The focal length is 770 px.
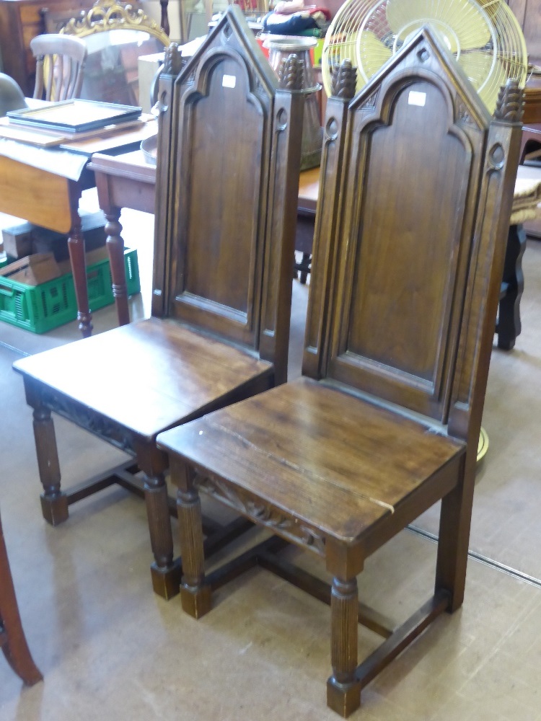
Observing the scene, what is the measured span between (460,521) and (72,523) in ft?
3.23

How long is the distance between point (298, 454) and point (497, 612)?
62 cm

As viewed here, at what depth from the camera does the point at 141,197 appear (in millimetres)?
2236

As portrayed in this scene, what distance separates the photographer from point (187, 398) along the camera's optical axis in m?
1.59

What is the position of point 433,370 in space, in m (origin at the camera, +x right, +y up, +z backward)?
(0.31, -0.02, -1.47)

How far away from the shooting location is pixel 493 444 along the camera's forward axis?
2230 millimetres

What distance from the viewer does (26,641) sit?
149 centimetres

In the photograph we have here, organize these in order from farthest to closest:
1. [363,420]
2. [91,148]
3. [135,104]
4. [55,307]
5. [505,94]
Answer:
1. [135,104]
2. [55,307]
3. [91,148]
4. [363,420]
5. [505,94]

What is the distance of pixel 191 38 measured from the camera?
573cm

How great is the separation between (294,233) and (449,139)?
402 millimetres

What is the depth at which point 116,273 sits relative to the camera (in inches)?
96.0

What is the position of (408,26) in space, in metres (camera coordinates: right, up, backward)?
(0.34, 0.82, -1.87)

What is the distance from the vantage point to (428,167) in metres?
1.39

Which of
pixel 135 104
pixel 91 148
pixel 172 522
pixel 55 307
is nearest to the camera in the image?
pixel 172 522

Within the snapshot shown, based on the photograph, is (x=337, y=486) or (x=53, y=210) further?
(x=53, y=210)

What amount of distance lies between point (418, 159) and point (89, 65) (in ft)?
13.4

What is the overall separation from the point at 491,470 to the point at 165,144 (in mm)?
1221

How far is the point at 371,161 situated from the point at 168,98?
58cm

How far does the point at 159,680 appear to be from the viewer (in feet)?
4.90

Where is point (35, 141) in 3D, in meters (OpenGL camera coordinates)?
(-0.76, 0.71, -2.48)

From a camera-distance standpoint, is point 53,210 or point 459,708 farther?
point 53,210

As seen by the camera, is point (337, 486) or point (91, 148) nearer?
point (337, 486)

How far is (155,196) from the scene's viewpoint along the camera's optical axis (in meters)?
1.88
